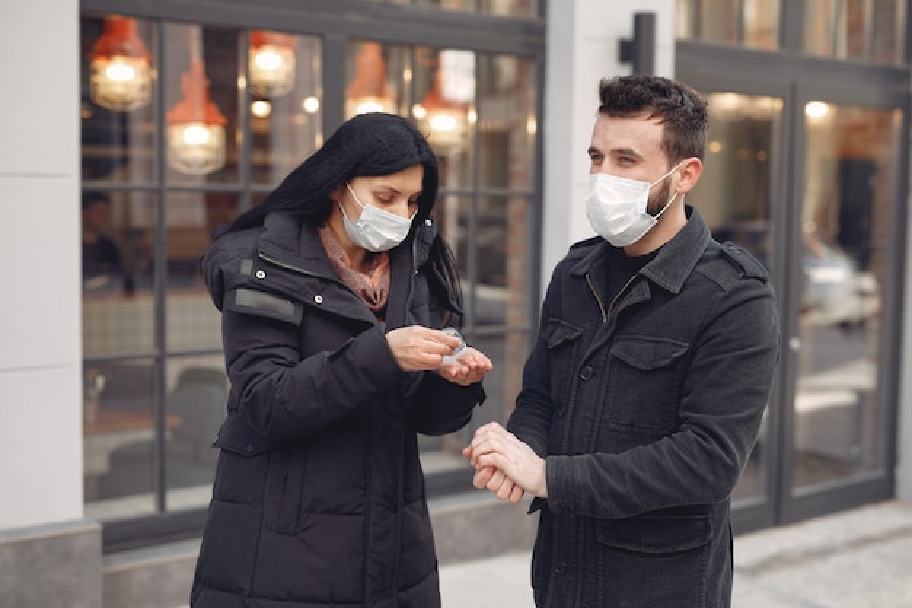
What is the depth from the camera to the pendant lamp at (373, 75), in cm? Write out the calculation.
Opposite edges: (370, 42), (370, 112)
True size across the view ≈ 31.9 cm
Size in pixels = 112 − 42 = 70 px
Focal length ≈ 1080 px
Distance from the camera = focal length × true size ÷ size in pixels = 1080 × 31.9 ÷ 70 = 492.2 cm
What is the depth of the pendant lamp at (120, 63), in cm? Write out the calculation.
Opposite edges: (118, 15), (120, 111)
True size across the view ≈ 38.5 cm
Size in pixels = √((120 − 118)² + (111 − 15)²) = 96 px
Distance from the camera = focal length × true size ÷ size in pixels = 1080 × 38.5 ÷ 96 = 433.1 cm
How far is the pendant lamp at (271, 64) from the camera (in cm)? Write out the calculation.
Opposite edges: (270, 32), (270, 97)
True size across the view ≈ 28.3 cm
Size in pixels = 97 − 32 = 65 px
Distance from the camera = focal length × true size ÷ size in pixels = 1080 × 28.3 ÷ 65 = 470.2 cm
